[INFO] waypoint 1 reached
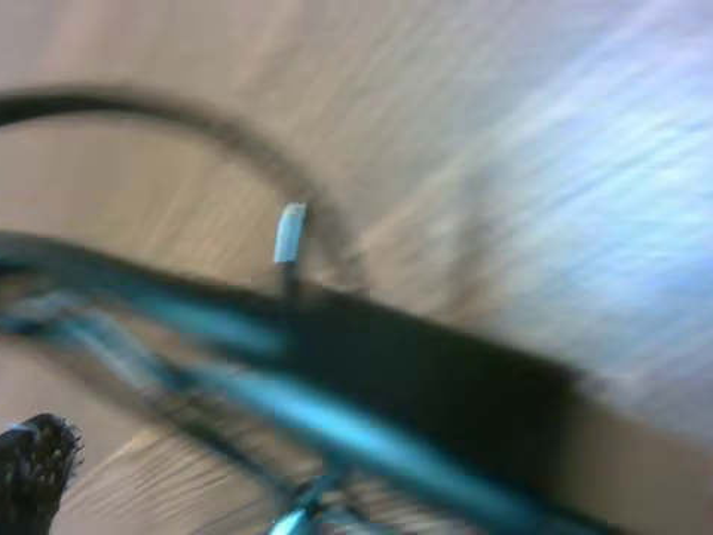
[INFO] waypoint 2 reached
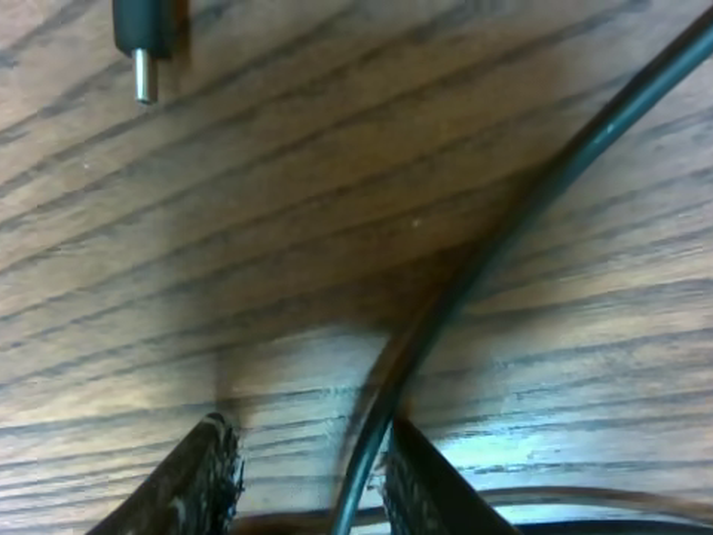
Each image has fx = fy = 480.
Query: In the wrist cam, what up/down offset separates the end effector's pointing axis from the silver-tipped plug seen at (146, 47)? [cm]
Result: You need 7.1 cm up.
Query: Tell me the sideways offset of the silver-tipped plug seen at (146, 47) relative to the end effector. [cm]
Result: 2.5 cm to the left, approximately.
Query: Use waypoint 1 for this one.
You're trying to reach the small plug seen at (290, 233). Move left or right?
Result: I'd say left.
